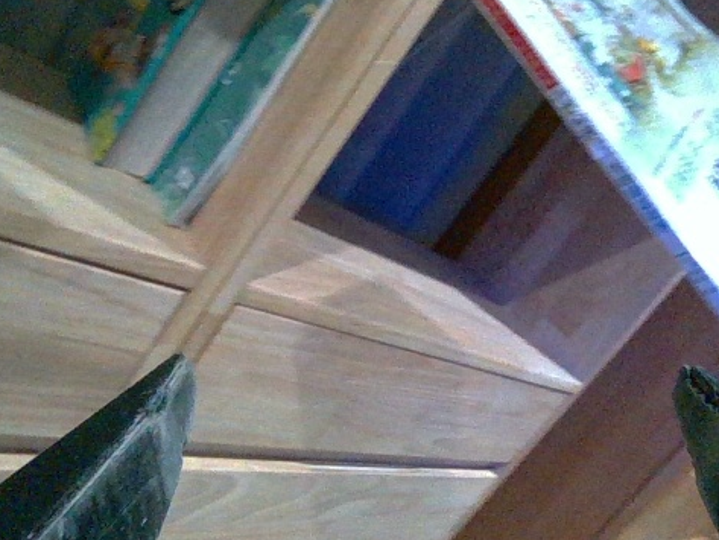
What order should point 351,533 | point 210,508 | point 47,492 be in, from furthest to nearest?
1. point 351,533
2. point 210,508
3. point 47,492

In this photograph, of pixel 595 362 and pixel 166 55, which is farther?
pixel 595 362

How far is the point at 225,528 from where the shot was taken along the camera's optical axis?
580 millimetres

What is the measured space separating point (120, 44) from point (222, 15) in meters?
0.11

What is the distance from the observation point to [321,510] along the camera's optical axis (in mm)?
646

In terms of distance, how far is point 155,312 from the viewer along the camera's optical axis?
392 millimetres

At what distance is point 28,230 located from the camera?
1.057 feet

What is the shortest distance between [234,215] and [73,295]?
106mm

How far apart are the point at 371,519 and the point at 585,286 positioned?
16.21 inches

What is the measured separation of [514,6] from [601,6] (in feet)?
0.21

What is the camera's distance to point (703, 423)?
9.2 cm

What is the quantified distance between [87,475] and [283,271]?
0.41 m

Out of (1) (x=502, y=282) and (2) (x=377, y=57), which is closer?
(2) (x=377, y=57)

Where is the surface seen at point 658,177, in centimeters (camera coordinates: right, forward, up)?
(12.7, 25.2, 3.9)

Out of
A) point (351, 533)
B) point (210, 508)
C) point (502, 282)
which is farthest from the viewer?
point (502, 282)

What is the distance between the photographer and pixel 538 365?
2.452ft

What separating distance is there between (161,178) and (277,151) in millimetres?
112

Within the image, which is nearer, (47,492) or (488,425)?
(47,492)

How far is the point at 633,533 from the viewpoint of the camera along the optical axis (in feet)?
2.84

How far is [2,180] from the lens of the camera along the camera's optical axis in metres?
0.33

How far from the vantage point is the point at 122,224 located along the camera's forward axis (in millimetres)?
377

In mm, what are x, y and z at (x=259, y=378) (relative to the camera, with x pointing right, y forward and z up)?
(-78, 481, -84)

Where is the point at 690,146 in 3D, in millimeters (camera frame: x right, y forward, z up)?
(153, 273, 57)
